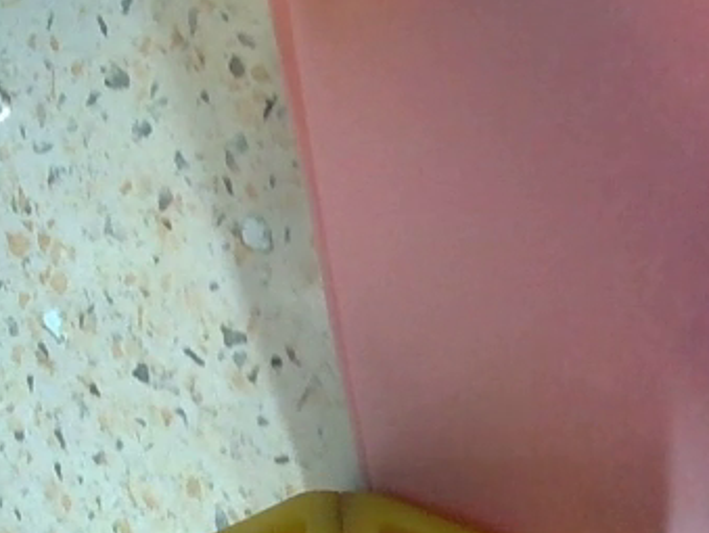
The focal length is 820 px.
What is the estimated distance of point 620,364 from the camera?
7.7 centimetres

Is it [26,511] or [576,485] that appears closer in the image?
[576,485]

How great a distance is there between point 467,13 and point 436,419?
4.2 cm

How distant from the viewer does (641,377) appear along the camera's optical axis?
0.251 feet

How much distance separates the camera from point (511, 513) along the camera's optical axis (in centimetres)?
8.5

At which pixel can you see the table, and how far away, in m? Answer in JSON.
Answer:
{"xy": [17, 310], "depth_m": 0.125}

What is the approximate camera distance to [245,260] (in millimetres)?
100

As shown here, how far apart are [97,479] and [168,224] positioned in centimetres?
4.1

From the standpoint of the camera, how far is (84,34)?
0.359 feet

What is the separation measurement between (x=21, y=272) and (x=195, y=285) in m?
0.036

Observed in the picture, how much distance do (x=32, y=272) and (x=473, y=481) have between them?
73 mm

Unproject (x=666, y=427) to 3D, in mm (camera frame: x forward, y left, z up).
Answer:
(76, -28, -15)

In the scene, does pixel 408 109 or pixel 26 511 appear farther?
pixel 26 511

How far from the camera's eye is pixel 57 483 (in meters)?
0.125

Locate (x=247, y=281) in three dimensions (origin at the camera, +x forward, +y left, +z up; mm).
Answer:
(100, 13, -2)

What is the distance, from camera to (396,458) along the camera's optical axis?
92 mm

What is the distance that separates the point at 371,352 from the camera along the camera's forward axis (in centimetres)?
9.2

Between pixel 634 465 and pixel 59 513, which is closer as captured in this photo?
pixel 634 465
